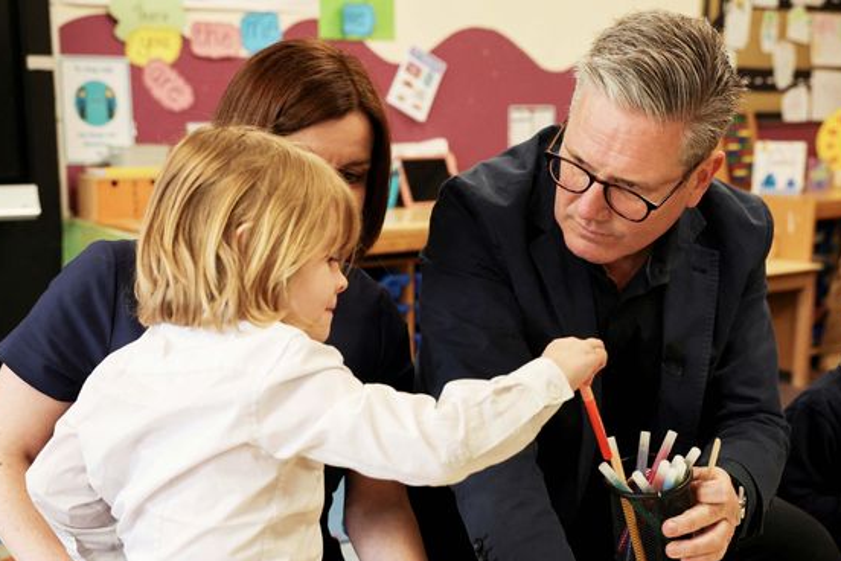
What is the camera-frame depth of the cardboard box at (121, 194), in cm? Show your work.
Edges: (76, 190), (153, 190)
True size parallel to the image plane ≈ 23.7 cm
Size in pixels = 153 − 76 = 77 px
Focal length ≈ 1150 px
Distance from the camera = focal length × true size ÷ size in pixels = 1150 × 23.7 ÷ 77 = 354.0 cm
